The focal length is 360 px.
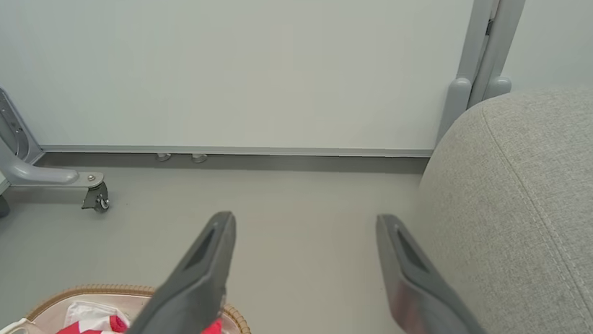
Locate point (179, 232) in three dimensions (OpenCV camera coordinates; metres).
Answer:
(-0.241, 0.134, 0.716)

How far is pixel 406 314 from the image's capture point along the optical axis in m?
0.082

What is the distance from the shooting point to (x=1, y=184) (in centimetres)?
73.5

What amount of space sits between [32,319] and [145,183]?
46.2 cm

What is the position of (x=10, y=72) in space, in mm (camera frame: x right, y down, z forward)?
(-611, -202, 745)

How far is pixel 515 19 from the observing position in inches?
23.72

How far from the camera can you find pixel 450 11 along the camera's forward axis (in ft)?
1.976

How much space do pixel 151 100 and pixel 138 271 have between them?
1.164 ft

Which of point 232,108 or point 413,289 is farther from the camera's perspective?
point 232,108

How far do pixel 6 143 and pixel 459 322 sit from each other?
998 mm

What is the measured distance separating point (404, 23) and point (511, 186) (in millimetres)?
407

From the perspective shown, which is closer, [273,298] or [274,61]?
[273,298]

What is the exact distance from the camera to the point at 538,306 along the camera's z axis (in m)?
0.232

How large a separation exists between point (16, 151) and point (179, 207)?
0.417m

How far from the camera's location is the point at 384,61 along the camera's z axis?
66.1 centimetres

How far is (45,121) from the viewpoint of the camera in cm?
81.7

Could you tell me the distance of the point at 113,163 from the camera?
0.924 meters

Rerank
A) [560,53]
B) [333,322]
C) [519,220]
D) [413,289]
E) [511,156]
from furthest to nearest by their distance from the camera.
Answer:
[560,53]
[333,322]
[511,156]
[519,220]
[413,289]

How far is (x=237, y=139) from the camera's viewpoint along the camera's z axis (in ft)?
2.609

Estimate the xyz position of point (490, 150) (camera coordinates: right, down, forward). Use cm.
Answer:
(19.1, -1.6, 35.1)

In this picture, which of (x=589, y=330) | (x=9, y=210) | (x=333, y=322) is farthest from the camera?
(x=9, y=210)

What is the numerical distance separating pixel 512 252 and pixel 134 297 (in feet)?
1.396

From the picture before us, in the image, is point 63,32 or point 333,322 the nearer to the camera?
point 333,322
